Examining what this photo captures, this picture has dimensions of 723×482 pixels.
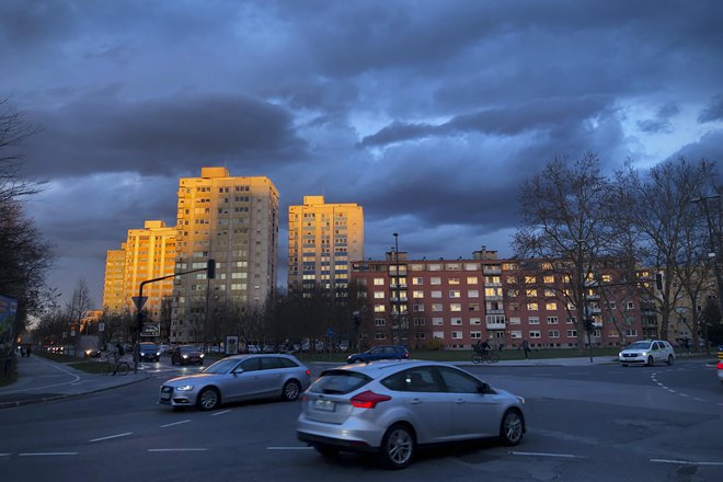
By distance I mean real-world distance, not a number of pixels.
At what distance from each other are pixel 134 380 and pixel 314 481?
2274 centimetres

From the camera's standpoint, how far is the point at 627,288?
5159 cm

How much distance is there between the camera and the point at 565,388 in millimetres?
19047

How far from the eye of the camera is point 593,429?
34.2 feet

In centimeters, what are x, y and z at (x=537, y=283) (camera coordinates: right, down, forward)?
(1690, 406, 5125)

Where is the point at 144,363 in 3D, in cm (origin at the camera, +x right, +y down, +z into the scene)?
(-2037, 1144, 4994)

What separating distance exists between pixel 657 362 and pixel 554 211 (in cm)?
2006

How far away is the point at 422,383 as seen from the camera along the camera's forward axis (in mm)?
7977

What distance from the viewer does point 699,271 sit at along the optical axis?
53.1 metres

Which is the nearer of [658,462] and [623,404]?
[658,462]

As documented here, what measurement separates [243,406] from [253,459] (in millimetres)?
7356

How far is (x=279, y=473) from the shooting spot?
23.2ft

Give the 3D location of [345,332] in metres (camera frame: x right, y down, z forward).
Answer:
(-2.24, 12.90, 75.19)

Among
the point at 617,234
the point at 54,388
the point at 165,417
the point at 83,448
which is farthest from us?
the point at 617,234

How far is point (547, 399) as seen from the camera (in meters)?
15.7

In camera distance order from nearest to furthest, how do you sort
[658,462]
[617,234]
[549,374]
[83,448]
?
1. [658,462]
2. [83,448]
3. [549,374]
4. [617,234]

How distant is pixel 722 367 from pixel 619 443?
35.1 ft

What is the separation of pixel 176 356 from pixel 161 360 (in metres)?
12.4

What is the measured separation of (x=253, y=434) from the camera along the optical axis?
1033 cm

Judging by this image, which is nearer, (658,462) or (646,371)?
(658,462)

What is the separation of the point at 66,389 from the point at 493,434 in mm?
19936

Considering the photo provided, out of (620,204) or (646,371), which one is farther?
(620,204)

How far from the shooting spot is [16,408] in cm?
1677
